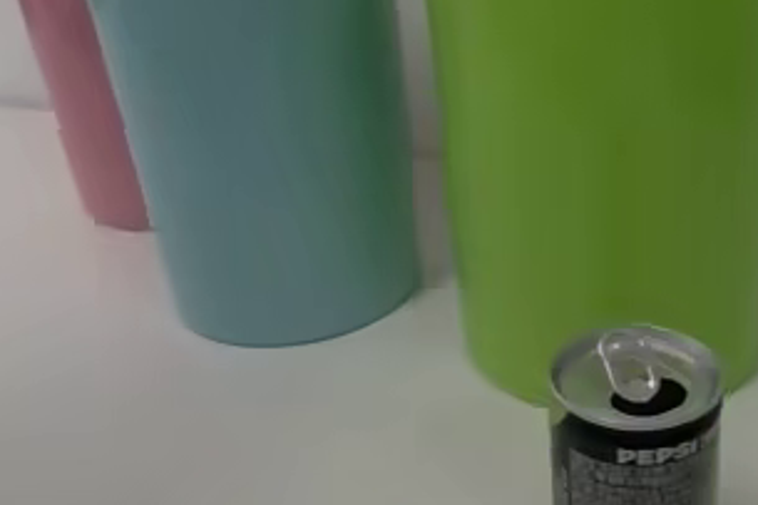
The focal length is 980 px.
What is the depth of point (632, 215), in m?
0.39
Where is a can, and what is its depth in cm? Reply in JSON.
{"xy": [632, 493], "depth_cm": 28.8}
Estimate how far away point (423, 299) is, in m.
0.55
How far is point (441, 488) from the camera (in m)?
0.41
